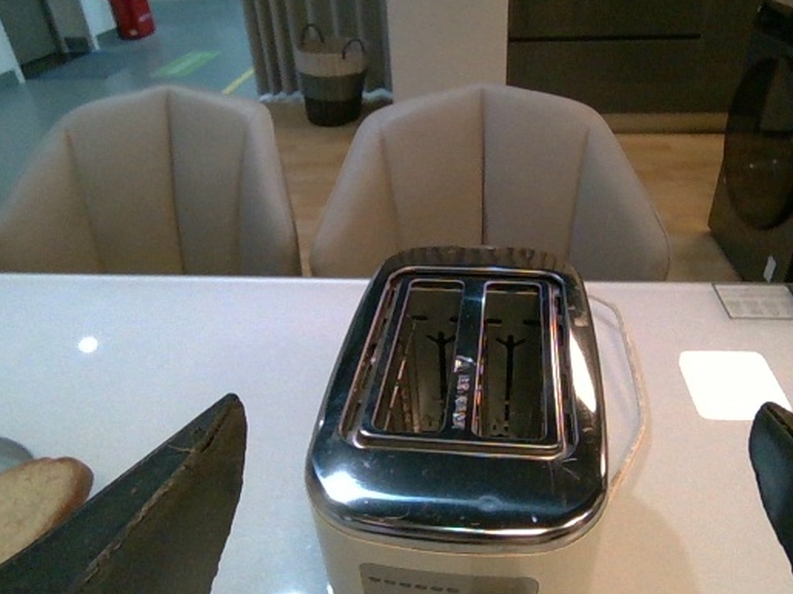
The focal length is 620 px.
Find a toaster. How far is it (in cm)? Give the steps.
Location: (458, 453)
Edge pixels: (311, 446), (605, 446)
Apparent span = 605 - 311 = 294 px
Real span: about 14.7 cm
Depth = focal length * real span / apparent span = 620 * 14.7 / 294 = 31.0 cm
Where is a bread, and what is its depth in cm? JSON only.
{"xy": [6, 510], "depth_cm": 41.7}
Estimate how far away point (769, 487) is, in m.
0.095
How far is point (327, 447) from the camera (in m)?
0.307
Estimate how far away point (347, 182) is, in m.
0.863
